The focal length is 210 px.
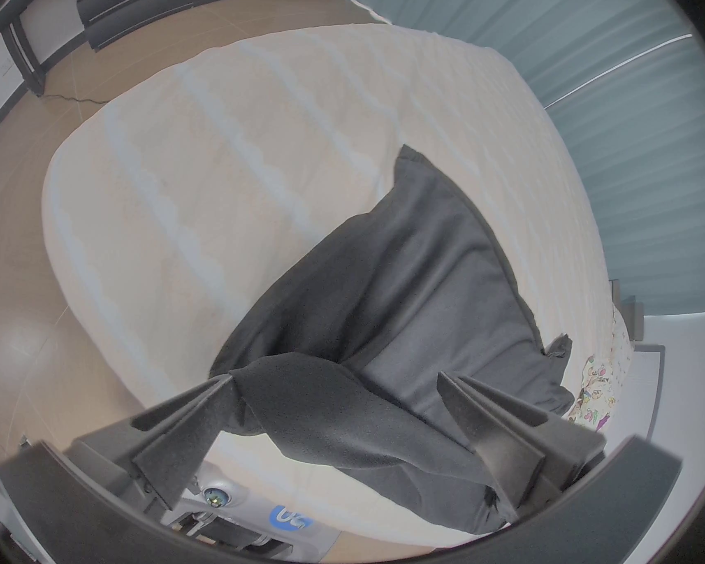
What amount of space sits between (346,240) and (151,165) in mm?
157

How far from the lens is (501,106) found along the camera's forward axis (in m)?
0.33

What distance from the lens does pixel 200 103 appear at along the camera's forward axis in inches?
4.43

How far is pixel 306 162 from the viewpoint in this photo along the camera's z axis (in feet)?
0.50

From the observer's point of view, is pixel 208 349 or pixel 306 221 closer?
pixel 208 349

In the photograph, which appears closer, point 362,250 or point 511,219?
point 362,250

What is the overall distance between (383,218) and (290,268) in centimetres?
8.3

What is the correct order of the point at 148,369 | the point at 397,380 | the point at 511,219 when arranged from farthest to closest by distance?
the point at 511,219 > the point at 397,380 > the point at 148,369

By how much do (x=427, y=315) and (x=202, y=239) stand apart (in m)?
0.18

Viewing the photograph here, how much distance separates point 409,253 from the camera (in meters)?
0.17

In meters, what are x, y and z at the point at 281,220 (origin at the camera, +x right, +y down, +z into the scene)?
(-0.051, -0.044, 0.143)

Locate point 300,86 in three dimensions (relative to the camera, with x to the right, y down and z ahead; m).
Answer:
(-0.046, -0.184, 0.151)

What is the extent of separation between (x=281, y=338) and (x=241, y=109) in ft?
0.60

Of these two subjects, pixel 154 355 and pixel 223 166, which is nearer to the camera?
pixel 154 355

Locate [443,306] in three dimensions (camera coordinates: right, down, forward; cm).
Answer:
(8.3, 2.3, 18.8)

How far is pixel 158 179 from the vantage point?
10.5 cm

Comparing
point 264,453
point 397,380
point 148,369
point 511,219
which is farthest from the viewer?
point 511,219

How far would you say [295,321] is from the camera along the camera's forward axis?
0.455ft

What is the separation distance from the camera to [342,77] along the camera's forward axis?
0.558 feet

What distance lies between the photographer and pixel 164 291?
10.8cm

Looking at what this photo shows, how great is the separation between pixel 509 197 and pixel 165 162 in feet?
1.34

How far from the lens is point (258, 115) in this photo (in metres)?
0.14

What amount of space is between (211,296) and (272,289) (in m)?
0.04
